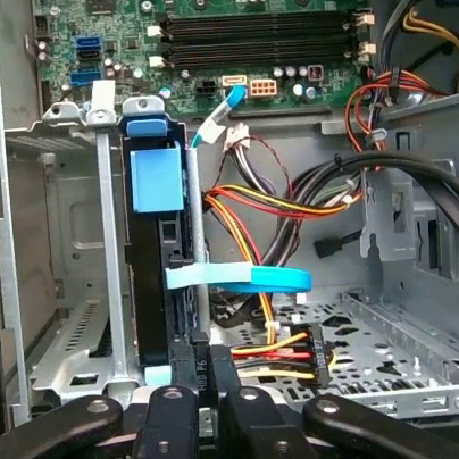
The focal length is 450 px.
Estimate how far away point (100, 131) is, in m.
0.19
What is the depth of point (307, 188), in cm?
29.5
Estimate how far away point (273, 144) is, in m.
0.35
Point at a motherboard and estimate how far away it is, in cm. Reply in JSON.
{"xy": [182, 7], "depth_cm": 32.6}
